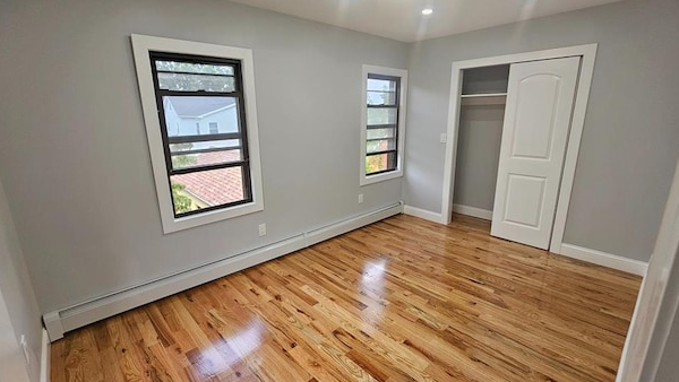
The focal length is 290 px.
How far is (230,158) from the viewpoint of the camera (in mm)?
2737

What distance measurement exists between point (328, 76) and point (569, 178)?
8.95ft

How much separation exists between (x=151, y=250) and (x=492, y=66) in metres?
3.96

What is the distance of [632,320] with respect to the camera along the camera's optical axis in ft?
6.61

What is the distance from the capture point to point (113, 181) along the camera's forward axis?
2.10 meters

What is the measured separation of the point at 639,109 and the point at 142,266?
14.4ft

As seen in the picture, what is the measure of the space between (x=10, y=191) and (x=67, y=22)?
1.09 m

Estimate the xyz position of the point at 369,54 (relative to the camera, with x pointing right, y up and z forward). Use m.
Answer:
(0.37, 1.67, 3.56)

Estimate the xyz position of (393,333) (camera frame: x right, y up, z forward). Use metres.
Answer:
(0.38, -1.00, 2.04)

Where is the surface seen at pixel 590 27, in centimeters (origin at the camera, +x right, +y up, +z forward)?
(229, 150, 265)

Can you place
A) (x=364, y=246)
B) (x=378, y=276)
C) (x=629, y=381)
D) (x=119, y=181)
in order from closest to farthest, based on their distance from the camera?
(x=629, y=381) → (x=119, y=181) → (x=378, y=276) → (x=364, y=246)

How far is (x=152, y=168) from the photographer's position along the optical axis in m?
2.23

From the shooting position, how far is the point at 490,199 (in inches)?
165

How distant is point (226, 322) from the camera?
2172 mm

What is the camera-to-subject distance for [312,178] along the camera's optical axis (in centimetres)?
331

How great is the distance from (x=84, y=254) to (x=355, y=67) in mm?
3086

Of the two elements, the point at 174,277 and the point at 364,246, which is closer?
the point at 174,277

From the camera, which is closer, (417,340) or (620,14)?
(417,340)

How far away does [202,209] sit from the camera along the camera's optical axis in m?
2.62

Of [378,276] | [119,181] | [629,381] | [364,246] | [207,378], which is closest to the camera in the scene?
[629,381]

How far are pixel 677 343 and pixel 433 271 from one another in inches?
98.5

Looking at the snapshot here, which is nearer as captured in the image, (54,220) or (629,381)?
(629,381)

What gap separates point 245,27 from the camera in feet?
8.31
